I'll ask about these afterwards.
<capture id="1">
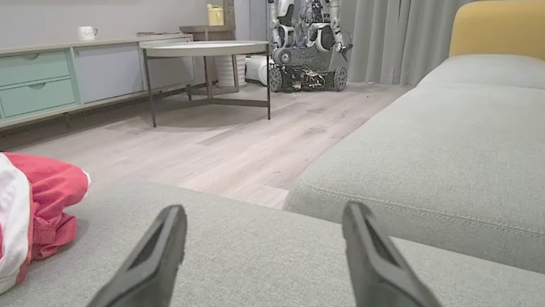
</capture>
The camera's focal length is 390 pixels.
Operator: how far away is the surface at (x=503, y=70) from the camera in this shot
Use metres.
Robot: The surface at (x=503, y=70) lies at roughly 1.80 m from the camera.
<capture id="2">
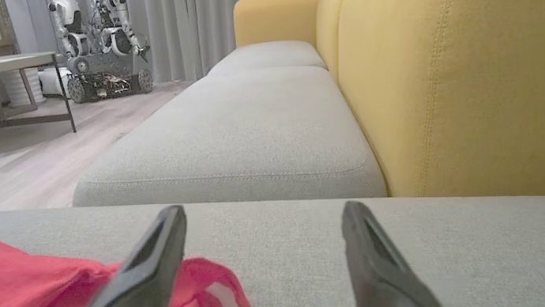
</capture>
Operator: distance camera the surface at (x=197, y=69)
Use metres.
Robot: The camera sees the surface at (x=197, y=69) at a depth of 3.87 m.
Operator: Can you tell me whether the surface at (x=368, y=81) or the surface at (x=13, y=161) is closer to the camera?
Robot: In the comparison between the surface at (x=368, y=81) and the surface at (x=13, y=161), the closer to the camera is the surface at (x=368, y=81).
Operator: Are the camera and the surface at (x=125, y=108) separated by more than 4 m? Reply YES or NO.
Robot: NO
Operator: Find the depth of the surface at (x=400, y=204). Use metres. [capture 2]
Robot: Measured from the camera, the surface at (x=400, y=204) is 0.44 m away.
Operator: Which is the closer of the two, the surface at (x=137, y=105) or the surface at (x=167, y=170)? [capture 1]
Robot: Of the two, the surface at (x=137, y=105) and the surface at (x=167, y=170), the one nearest the camera is the surface at (x=167, y=170).
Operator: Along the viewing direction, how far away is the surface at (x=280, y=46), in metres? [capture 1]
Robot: Relative to the camera, the surface at (x=280, y=46) sits at a depth of 3.56 m.
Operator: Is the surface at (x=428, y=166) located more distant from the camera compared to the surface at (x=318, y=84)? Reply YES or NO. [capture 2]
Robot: NO
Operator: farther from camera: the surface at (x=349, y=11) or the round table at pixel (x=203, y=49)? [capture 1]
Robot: Between the surface at (x=349, y=11) and the round table at pixel (x=203, y=49), the more distant from the lens is the surface at (x=349, y=11).
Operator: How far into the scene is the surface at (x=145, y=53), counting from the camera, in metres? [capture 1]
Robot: The estimated depth of the surface at (x=145, y=53) from the camera is 2.26 m.
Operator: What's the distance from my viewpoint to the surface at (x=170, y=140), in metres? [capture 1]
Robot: The surface at (x=170, y=140) lies at roughly 2.10 m from the camera.
